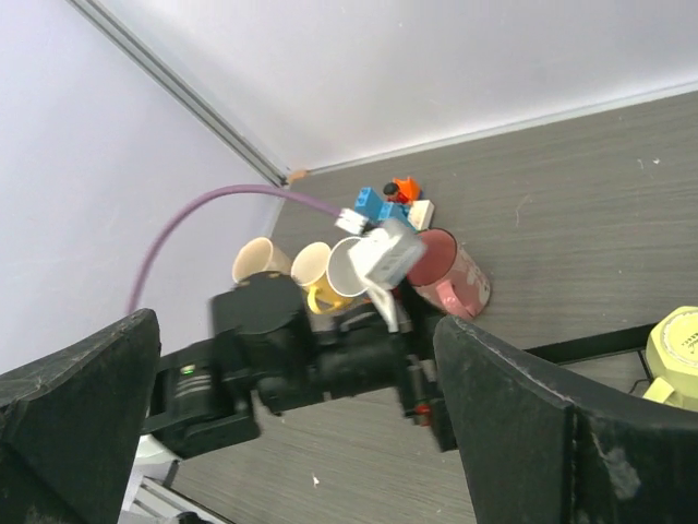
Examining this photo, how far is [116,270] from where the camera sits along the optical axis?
85.4 centimetres

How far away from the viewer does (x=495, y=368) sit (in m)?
0.11

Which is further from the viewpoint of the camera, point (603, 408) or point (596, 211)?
point (596, 211)

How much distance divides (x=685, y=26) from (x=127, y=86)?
0.88m

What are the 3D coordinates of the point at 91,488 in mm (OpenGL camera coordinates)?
(-56, -50, -97)

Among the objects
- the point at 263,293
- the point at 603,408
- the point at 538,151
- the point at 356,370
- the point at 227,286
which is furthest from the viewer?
the point at 227,286

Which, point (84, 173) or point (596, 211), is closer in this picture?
point (596, 211)

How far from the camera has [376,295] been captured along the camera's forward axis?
1.151 feet

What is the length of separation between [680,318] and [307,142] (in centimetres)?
77.5

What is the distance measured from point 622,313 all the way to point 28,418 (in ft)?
2.01

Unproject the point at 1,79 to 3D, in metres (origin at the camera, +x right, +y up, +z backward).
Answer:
(-0.564, 0.298, -0.714)

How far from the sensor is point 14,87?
0.73 meters

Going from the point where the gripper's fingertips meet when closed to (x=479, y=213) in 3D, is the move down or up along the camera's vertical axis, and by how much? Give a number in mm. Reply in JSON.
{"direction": "up", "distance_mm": 95}

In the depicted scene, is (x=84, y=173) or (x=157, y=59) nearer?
(x=84, y=173)

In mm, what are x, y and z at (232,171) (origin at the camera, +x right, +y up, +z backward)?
(-270, 209, -1078)

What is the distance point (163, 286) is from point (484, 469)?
914 mm

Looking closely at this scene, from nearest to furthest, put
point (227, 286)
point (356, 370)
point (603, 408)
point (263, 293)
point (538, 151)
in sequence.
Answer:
point (603, 408), point (263, 293), point (356, 370), point (538, 151), point (227, 286)

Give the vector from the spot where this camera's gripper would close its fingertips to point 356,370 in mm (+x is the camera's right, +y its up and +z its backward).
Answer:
(22, -62, -211)

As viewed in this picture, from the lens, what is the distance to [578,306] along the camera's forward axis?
0.60 meters

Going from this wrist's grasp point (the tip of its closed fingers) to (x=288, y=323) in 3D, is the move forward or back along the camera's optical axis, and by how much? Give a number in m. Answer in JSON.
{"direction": "forward", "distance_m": 0.157}

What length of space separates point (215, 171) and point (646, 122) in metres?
0.79

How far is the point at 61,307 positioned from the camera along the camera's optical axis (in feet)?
2.54

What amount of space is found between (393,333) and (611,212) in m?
0.43

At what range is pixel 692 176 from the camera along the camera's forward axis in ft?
1.97

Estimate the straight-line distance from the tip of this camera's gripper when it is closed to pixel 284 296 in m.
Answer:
0.17

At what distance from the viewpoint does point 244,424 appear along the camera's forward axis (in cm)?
34.8

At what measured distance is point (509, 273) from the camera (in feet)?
2.21
